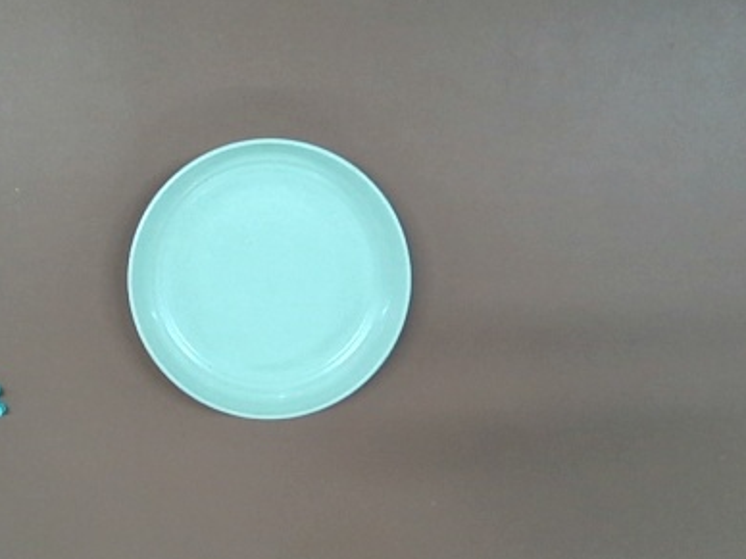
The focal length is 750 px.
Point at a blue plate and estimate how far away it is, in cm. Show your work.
Location: (270, 277)
Endpoints: (129, 279), (410, 279)
Apparent size = 410 − 129 = 281 px
Actual size ≈ 19.8 cm
Distance = focal length × actual size ÷ apparent size = 750 × 19.8 ÷ 281 = 52.8 cm
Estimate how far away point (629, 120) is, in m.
0.53
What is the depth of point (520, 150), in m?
0.53
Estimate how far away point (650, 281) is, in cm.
55.3
